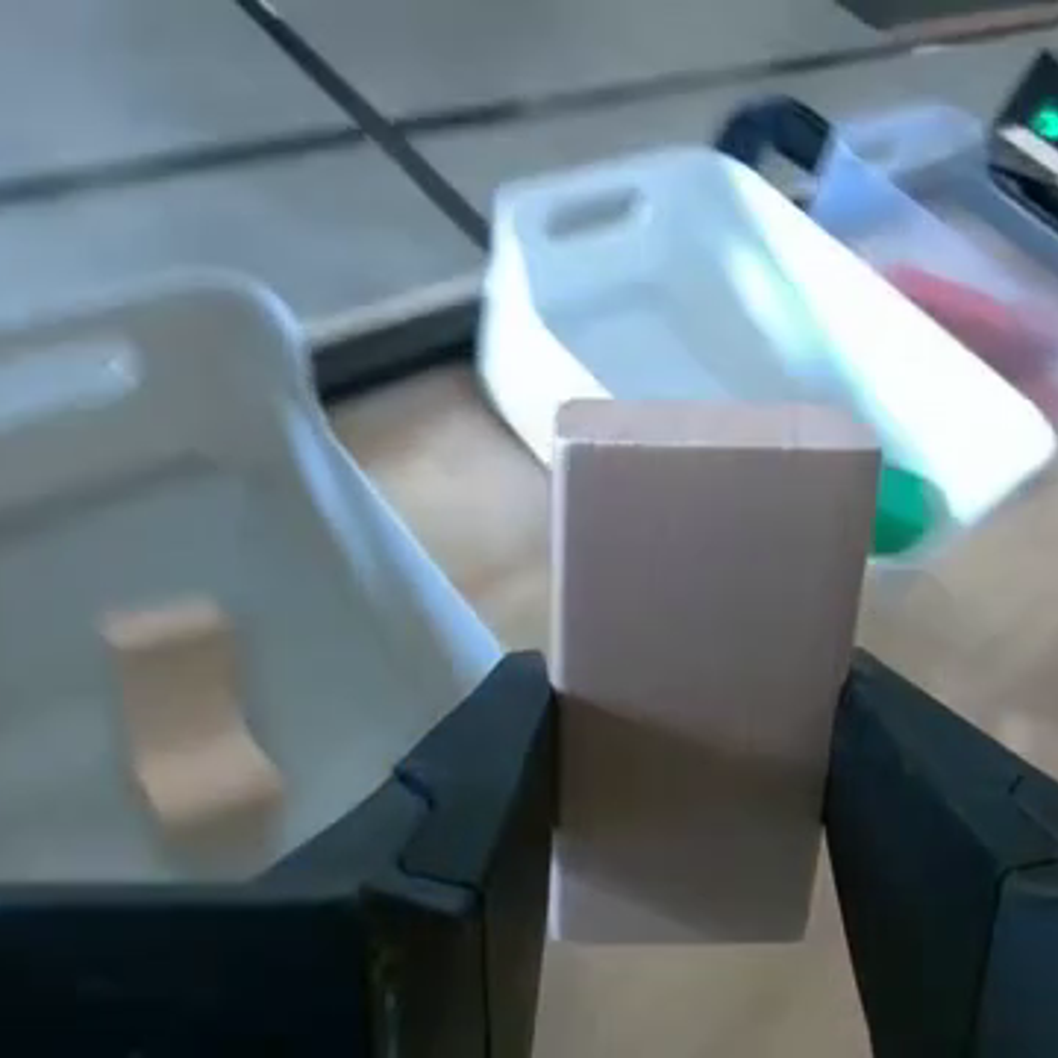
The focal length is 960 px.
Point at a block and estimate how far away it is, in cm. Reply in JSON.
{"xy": [715, 495], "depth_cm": 8.7}
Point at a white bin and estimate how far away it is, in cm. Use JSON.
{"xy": [10, 483], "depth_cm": 27.4}
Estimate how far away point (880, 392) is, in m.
0.403
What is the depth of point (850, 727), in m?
0.090
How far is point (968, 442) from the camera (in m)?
0.379
